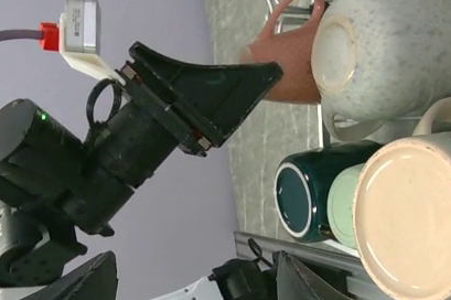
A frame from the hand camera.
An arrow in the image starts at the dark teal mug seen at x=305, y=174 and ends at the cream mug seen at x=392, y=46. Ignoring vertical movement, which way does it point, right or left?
Right.
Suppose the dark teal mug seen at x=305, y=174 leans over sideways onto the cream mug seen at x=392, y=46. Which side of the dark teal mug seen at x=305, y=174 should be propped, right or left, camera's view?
Right.
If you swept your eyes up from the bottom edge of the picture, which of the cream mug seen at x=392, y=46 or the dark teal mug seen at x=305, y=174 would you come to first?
The dark teal mug.
